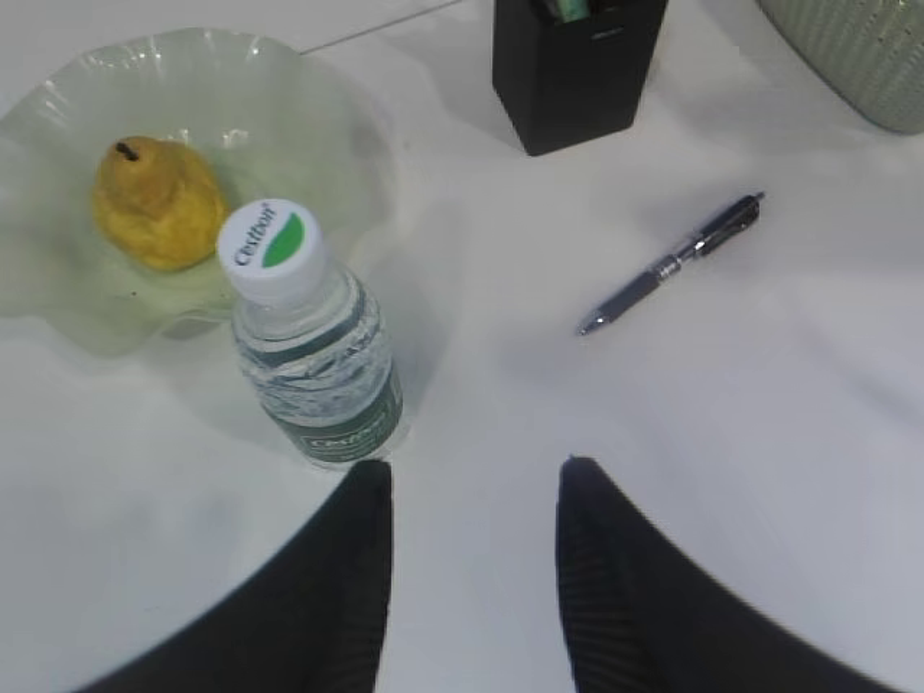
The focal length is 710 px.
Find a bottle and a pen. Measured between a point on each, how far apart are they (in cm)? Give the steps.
Bottle: at (309, 325), depth: about 24.5 cm
Pen: at (739, 217), depth: about 42.1 cm
Offset in the image plane: about 22.5 cm
Depth offset = 42.1 - 24.5 = 17.6 cm
Distance = sqrt(offset in the image plane^2 + depth offset^2) = sqrt(22.5^2 + 17.6^2) = 28.6 cm
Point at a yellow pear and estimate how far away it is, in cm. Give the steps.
Position in the image: (159, 202)
Edge pixels: (137, 259), (179, 144)
Size in pixels = sqrt((179 - 137)^2 + (259 - 144)^2) = 122 px
Real size: about 6.7 cm
Depth = focal length * real size / size in pixels = 710 * 6.7 / 122 = 39.0 cm
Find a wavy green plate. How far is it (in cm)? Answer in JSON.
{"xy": [262, 109], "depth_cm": 45.0}
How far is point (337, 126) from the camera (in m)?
0.419
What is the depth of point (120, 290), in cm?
41.8
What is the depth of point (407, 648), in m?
0.329
